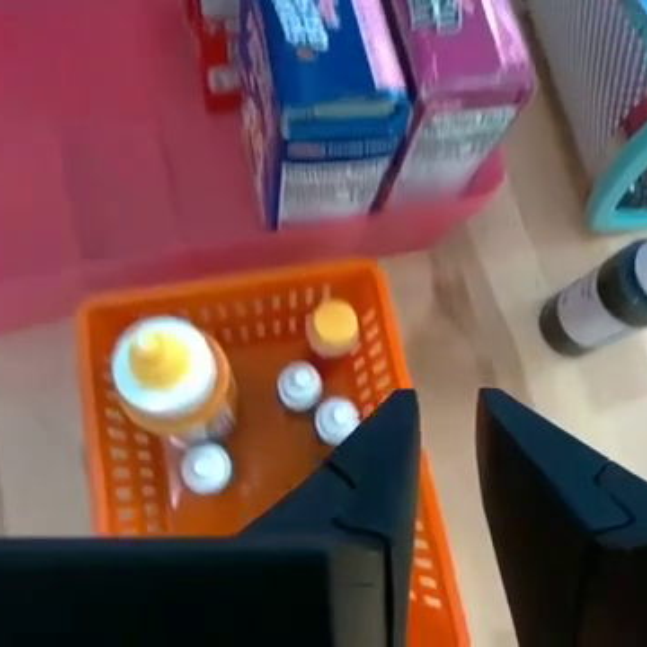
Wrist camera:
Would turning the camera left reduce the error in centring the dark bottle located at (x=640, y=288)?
no

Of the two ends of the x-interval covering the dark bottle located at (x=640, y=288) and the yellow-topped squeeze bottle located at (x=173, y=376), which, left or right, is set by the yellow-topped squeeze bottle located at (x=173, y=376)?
left

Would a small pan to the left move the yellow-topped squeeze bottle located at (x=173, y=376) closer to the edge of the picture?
no

